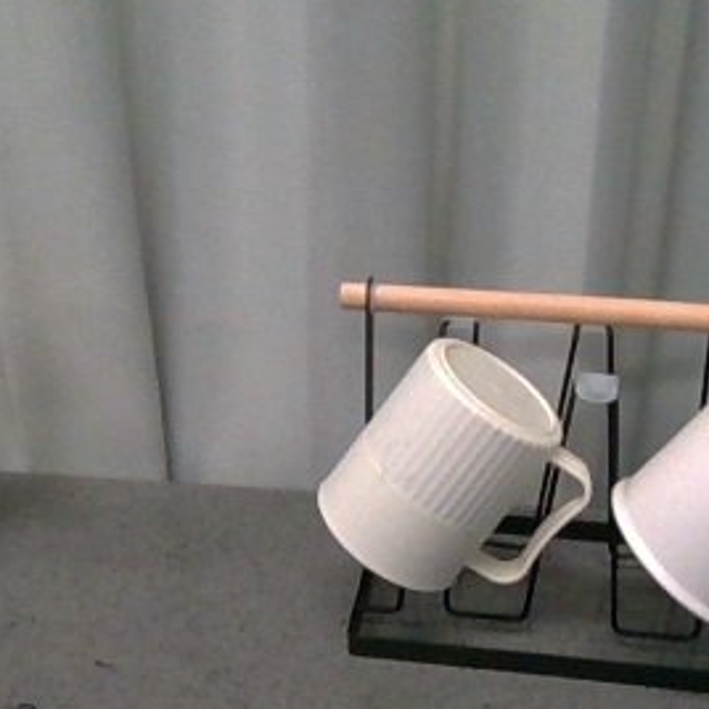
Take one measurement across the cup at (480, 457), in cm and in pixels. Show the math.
True size ~ 11.2 cm
Endpoints: (387, 577), (534, 389)
Apparent size = sqrt((534 - 387)**2 + (577 - 389)**2) = 239 px
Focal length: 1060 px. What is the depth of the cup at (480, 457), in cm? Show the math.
Distance = focal length * true size / apparent size = 1060 * 11.2 / 239 = 49.7 cm
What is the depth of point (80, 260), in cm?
61.1
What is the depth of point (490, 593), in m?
0.581
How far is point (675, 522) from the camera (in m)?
0.461
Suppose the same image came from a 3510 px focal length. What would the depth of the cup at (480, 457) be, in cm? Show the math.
Distance = focal length * true size / apparent size = 3510 * 11.2 / 239 = 164.5 cm
